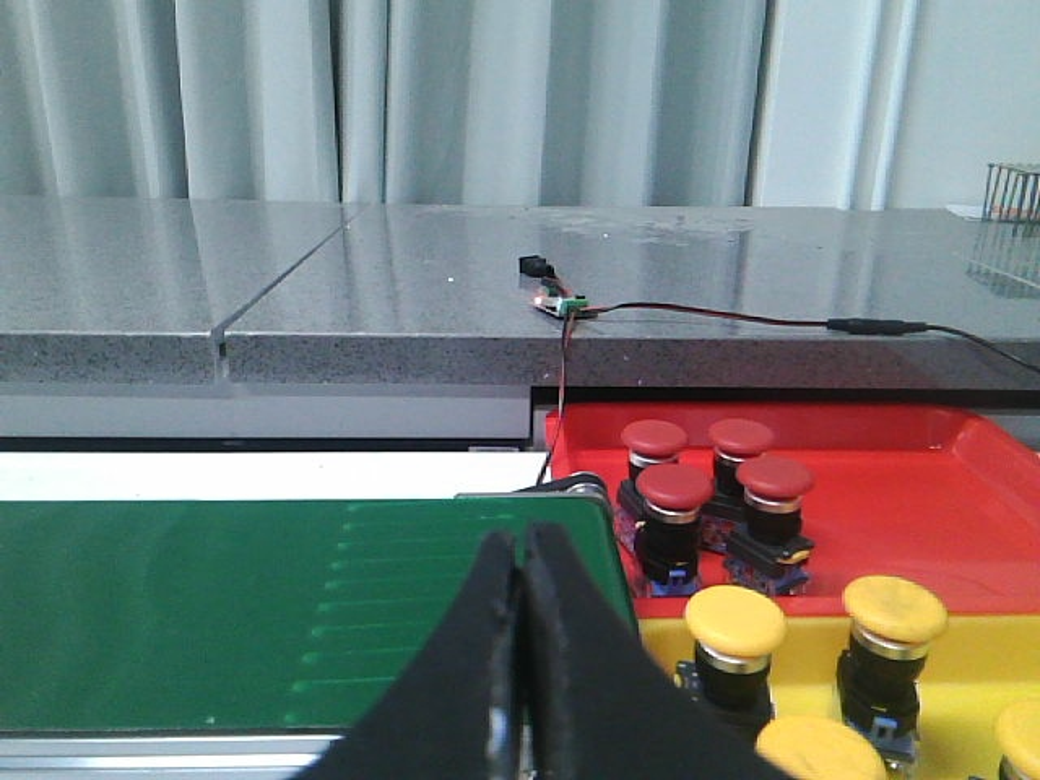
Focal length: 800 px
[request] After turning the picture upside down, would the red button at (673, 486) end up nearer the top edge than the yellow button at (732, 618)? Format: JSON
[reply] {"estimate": "no"}
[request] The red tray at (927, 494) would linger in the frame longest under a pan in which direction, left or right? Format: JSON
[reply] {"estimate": "right"}
